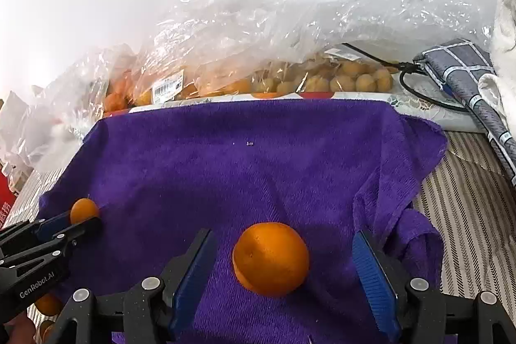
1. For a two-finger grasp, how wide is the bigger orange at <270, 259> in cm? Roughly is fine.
4
